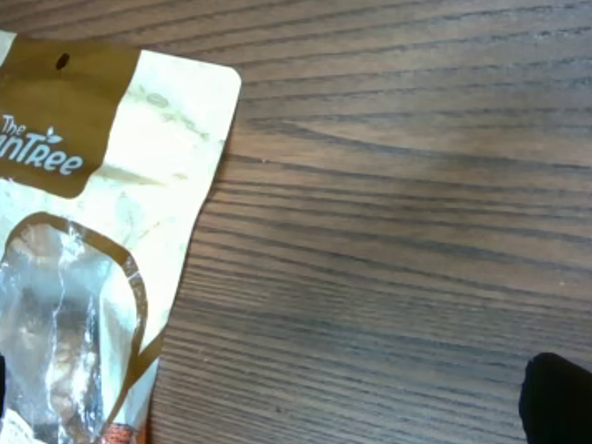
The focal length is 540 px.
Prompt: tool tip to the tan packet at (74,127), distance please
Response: 16cm

